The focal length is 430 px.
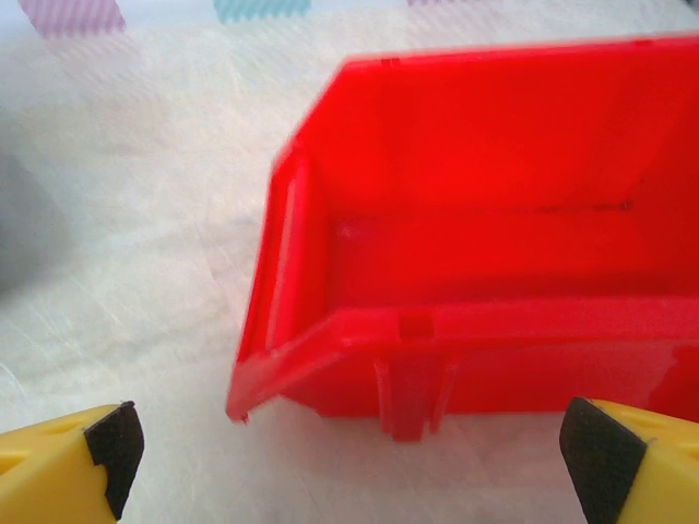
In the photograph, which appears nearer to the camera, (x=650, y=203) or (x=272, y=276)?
(x=272, y=276)

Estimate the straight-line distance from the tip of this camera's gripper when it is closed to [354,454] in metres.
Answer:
0.066

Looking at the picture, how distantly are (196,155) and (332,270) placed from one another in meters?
0.128

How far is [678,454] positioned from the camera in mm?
66

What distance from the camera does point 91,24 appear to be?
39.5 centimetres

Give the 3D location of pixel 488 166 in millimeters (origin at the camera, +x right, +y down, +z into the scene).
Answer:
(64, -43, 189)

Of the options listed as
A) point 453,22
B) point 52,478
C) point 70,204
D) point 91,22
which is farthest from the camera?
point 91,22

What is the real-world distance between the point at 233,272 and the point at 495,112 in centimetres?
13.4

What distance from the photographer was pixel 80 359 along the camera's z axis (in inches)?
7.19

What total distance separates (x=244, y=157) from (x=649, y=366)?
22.3cm

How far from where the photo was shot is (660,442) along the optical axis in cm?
6.9

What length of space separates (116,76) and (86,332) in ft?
0.784

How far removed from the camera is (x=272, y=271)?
0.158 meters

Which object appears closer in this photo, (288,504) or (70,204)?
(288,504)

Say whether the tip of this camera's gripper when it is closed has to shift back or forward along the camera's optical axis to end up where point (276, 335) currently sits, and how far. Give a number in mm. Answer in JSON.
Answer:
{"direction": "forward", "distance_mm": 39}

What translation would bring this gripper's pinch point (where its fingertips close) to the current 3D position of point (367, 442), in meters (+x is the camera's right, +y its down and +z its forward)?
(0.007, 0.029, 0.059)

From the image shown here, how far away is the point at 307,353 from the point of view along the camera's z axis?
3.98 inches

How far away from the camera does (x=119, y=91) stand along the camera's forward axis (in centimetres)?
32.2

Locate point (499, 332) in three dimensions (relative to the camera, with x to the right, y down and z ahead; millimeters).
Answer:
(32, 14, 88)

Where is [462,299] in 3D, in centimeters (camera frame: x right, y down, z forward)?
(5.0, 1.5, 18.3)

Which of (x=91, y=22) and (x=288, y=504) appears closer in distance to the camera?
(x=288, y=504)

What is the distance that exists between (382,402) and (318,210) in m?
0.096

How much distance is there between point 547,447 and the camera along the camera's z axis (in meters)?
0.146

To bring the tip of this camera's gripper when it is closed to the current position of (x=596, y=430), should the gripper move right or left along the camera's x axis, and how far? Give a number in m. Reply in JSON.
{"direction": "right", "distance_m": 0.047}

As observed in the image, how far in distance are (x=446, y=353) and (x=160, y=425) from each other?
122 mm

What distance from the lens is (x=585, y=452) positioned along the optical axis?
8.5 cm

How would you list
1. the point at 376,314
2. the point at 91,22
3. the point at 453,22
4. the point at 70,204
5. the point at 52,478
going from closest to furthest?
the point at 52,478, the point at 376,314, the point at 70,204, the point at 453,22, the point at 91,22
